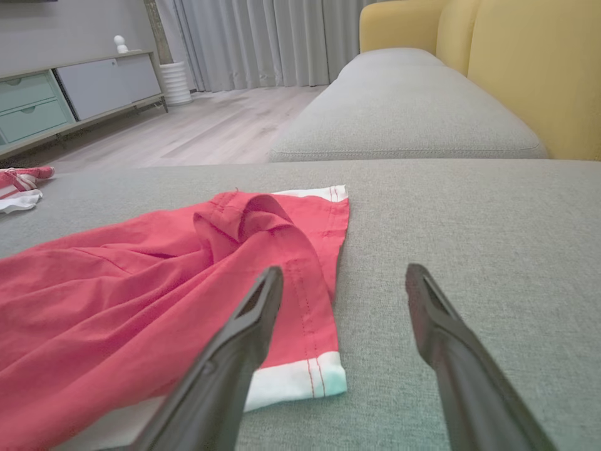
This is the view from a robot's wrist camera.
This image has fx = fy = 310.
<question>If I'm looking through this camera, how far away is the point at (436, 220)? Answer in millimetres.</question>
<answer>Roughly 253 millimetres.</answer>
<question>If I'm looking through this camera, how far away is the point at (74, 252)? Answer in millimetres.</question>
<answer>Roughly 219 millimetres.</answer>
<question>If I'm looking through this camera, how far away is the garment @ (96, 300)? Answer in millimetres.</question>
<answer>Roughly 190 millimetres.</answer>
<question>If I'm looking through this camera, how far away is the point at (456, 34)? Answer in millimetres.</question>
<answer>Roughly 1541 millimetres.</answer>
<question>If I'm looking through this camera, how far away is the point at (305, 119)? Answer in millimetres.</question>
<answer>Roughly 746 millimetres.</answer>
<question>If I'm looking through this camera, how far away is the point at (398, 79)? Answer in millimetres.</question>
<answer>Roughly 1027 millimetres.</answer>
